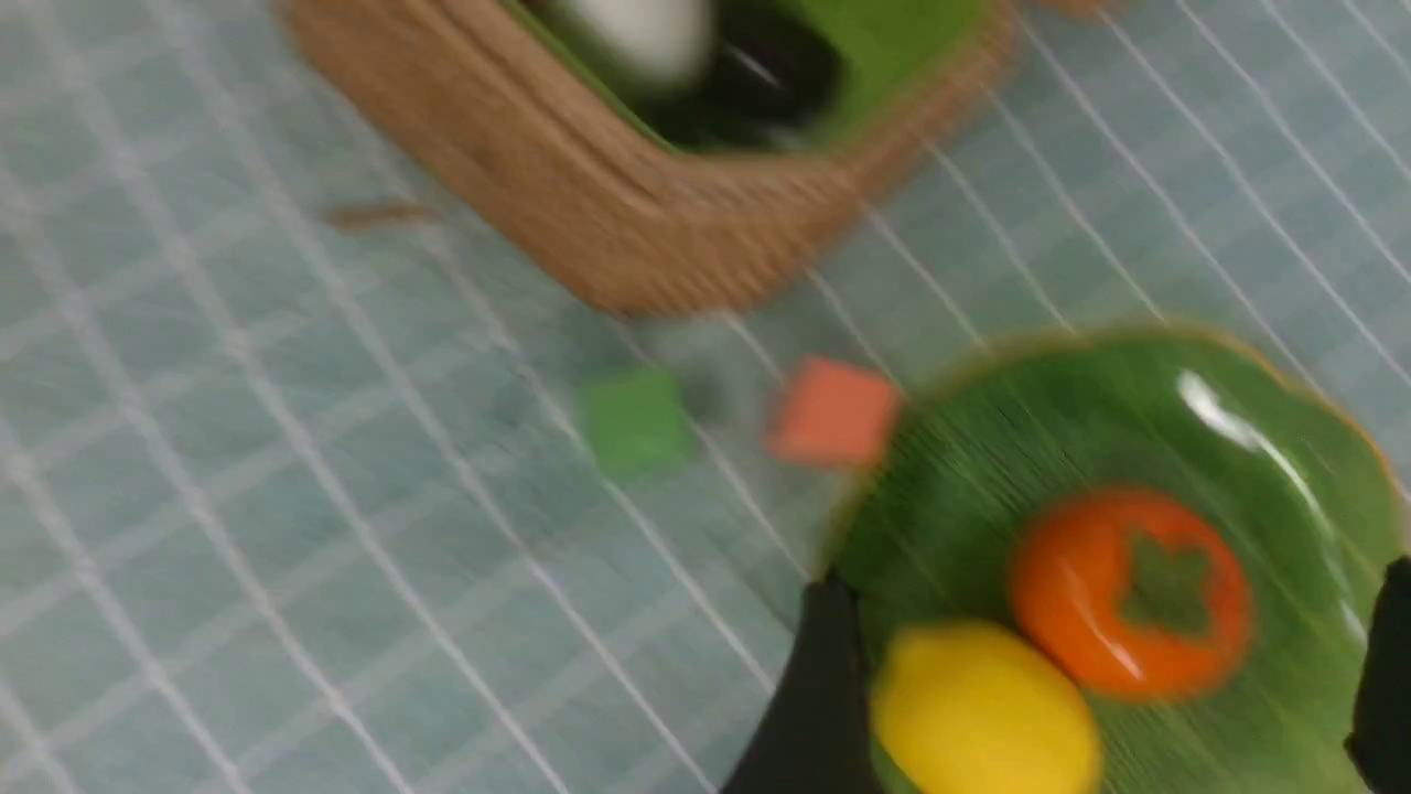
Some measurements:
the green cube seen at (x=635, y=420) width (cm) = 4.0
dist the plate seen at (x=1267, y=442) to the salmon cube seen at (x=836, y=411) (cm) = 18.4
